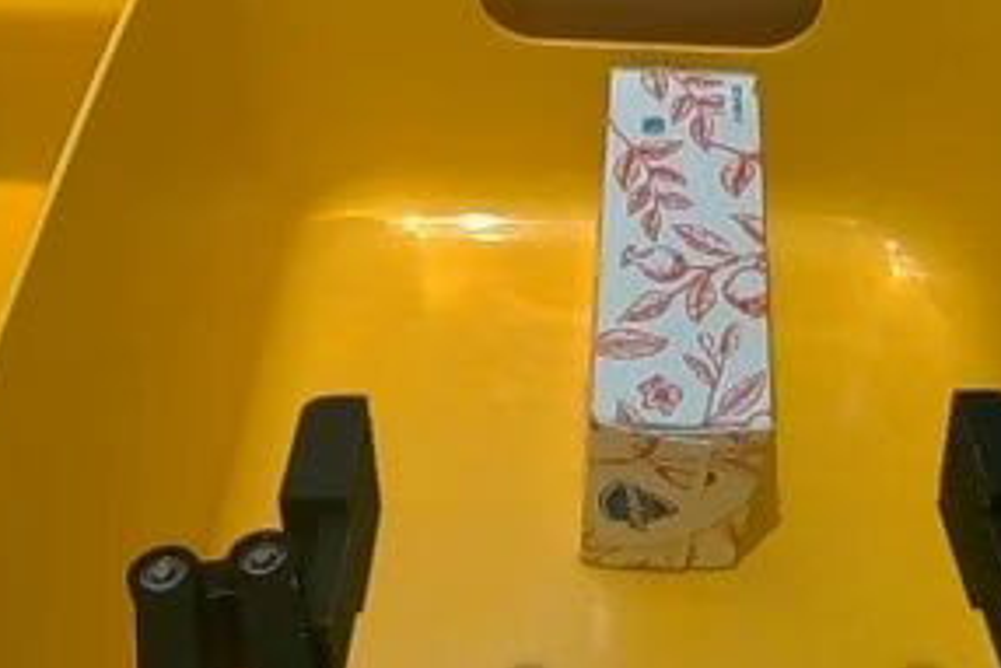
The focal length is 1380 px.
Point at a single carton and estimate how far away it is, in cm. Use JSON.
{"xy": [684, 306], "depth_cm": 28.4}
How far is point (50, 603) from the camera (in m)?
0.23
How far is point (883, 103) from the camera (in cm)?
34.5
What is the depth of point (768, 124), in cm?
35.5
